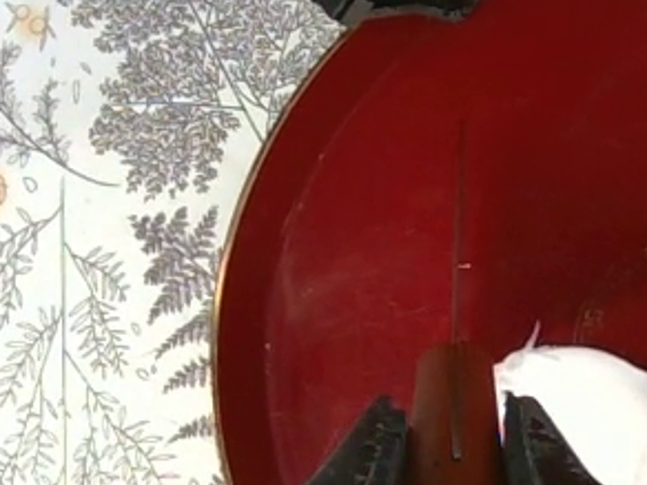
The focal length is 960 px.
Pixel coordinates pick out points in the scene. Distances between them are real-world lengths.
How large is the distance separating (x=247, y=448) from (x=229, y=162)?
0.105 m

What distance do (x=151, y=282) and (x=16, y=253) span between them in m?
0.056

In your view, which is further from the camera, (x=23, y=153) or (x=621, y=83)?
(x=23, y=153)

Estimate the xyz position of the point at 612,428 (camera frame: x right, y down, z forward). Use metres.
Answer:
(0.091, 0.059, 0.291)

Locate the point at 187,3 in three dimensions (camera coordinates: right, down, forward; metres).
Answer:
(-0.049, -0.089, 0.377)

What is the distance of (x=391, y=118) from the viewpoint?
13.41 inches

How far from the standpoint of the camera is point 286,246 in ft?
1.116

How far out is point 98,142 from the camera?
37.6 centimetres

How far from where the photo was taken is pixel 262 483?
1.042 feet

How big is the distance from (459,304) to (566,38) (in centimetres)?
10.0

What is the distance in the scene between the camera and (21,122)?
38.6 centimetres

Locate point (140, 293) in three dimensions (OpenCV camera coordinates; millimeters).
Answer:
(-64, 19, 358)

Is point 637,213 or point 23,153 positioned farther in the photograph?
point 23,153

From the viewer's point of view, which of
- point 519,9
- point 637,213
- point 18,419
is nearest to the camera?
point 637,213

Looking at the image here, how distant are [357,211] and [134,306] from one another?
0.293ft

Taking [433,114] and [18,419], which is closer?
[433,114]

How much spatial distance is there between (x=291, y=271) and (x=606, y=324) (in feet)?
0.360

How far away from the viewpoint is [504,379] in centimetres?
30.9

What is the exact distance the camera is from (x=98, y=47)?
384 mm

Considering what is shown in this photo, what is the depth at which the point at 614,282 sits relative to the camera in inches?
12.09

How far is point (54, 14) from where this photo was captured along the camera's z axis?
0.392 meters

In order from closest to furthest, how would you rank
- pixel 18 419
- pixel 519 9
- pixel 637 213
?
pixel 637 213 < pixel 519 9 < pixel 18 419

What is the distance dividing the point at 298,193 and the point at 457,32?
0.080m
